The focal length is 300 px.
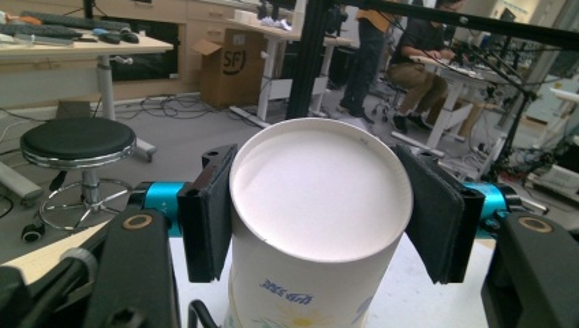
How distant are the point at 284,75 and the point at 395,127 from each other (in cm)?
124.7

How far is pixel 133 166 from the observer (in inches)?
63.94

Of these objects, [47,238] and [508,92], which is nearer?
[47,238]

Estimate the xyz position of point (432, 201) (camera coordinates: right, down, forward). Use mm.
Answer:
(40, 11, 83)

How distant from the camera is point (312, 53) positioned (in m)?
1.30

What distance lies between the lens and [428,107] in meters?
2.94

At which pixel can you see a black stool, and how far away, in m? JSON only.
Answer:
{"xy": [78, 141], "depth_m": 0.939}

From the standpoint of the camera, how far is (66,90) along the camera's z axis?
60.17 inches

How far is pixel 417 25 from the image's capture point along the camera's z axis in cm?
268.6

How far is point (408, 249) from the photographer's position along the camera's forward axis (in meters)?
0.46

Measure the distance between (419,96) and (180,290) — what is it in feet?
9.82

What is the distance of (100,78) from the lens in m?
1.59

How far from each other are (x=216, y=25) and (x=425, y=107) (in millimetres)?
2155

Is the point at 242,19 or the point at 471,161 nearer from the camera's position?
the point at 242,19

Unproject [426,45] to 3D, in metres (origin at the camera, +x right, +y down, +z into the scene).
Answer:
(1.242, -1.071, 2.672)

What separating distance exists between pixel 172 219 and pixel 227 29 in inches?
97.09

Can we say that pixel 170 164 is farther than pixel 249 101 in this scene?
No

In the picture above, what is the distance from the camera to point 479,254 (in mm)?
475
